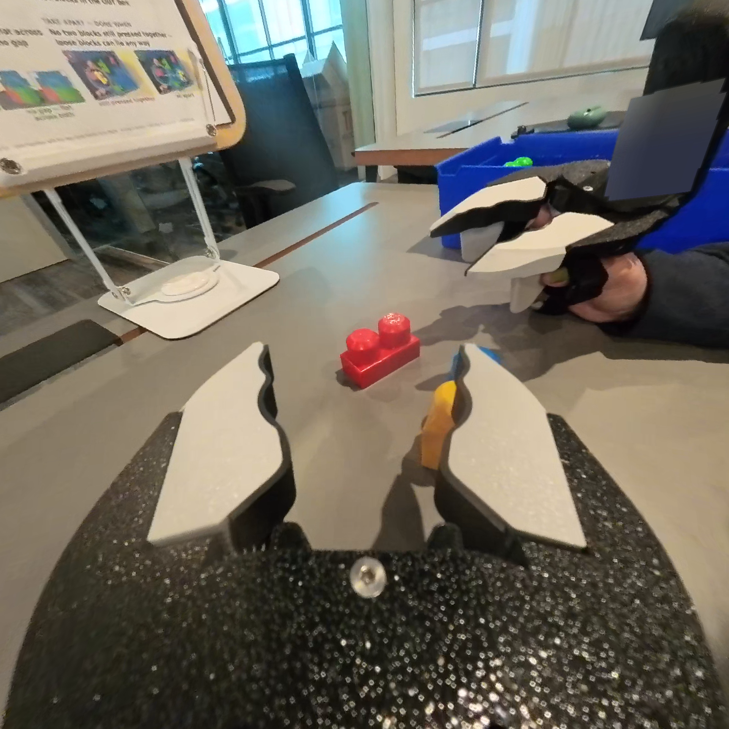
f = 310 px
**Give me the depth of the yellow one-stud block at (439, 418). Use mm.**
164 mm

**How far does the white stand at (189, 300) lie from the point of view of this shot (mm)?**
397 mm

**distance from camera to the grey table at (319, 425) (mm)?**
228 mm

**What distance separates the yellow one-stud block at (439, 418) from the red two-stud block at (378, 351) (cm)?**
9.3 cm

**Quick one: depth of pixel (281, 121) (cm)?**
110.9 cm

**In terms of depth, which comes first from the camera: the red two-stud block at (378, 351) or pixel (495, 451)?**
pixel (495, 451)

